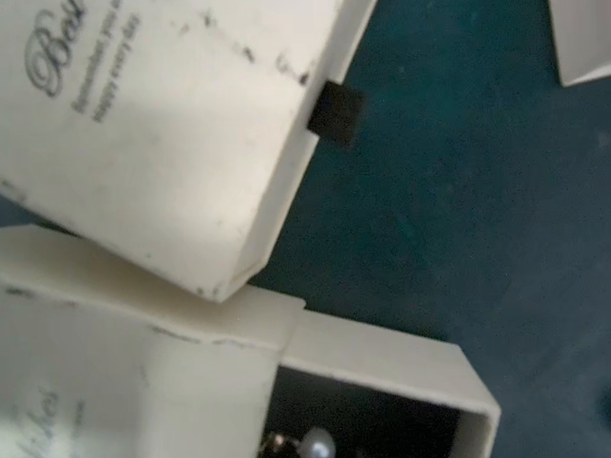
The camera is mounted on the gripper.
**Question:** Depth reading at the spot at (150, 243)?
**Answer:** 7.7 centimeters

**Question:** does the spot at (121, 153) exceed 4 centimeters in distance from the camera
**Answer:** yes

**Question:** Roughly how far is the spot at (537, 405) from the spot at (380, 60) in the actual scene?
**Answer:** 9.6 centimeters

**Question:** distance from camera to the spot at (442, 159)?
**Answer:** 10.4 centimeters

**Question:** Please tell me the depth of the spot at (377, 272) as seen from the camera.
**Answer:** 10.7 centimeters

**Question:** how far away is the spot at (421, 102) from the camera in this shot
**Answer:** 10.4 centimeters

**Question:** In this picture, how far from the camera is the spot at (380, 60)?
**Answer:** 10.4 centimeters

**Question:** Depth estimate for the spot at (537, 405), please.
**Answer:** 10.6 centimeters

